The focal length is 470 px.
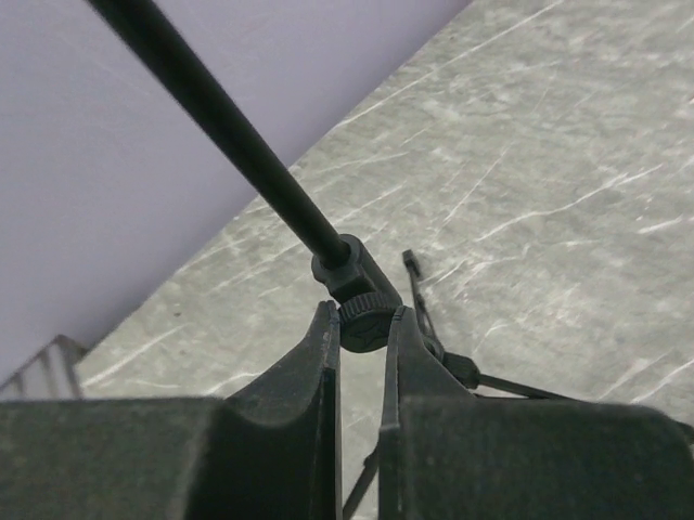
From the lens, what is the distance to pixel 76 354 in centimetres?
47.1

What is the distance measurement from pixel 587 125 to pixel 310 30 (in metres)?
0.289

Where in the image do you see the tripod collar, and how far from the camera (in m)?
[359,295], 0.146 m

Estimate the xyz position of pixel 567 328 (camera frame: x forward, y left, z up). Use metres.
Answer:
(0.264, -0.129, -0.040)

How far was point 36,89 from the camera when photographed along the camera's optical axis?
0.382 meters

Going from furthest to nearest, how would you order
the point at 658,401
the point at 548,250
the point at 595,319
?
the point at 548,250, the point at 595,319, the point at 658,401

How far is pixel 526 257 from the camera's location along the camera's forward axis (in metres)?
0.303

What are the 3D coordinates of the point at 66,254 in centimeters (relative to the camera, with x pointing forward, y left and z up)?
(45.1, 25.4, 0.5)

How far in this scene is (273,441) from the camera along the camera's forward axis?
44 millimetres

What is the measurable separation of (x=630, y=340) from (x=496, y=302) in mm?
80

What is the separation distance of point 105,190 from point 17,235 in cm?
7.7

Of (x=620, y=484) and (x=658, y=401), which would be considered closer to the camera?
(x=620, y=484)

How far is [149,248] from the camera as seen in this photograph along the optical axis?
1.610 feet

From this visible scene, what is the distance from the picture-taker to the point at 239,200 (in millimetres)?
518

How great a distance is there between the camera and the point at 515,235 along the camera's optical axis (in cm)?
31.6

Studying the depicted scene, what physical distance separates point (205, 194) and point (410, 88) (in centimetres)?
23.5

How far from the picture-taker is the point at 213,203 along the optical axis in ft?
1.652

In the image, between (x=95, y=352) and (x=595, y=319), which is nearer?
(x=595, y=319)
